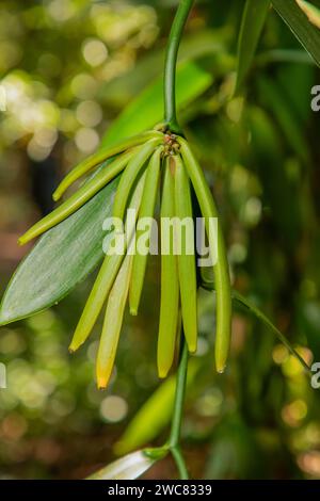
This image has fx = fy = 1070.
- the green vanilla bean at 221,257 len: 15 centimeters
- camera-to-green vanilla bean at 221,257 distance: 68 centimeters
